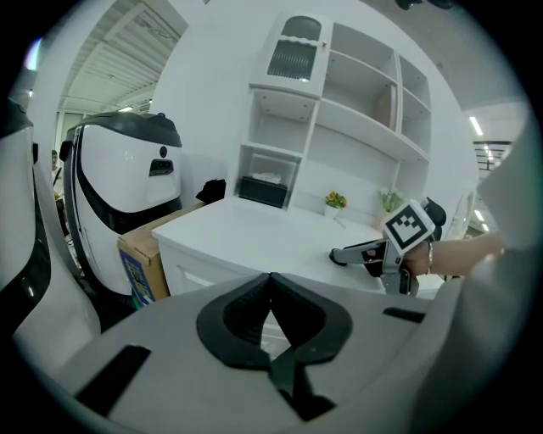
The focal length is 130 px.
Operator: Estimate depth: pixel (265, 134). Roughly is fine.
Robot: Around 67 centimeters.
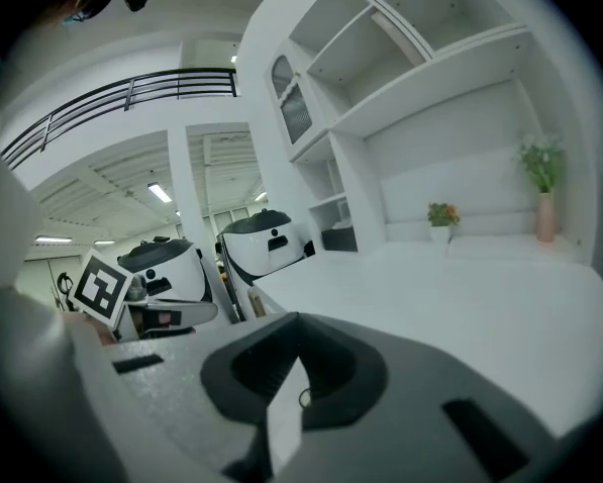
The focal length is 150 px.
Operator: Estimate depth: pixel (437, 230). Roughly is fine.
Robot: Around 43 centimeters.
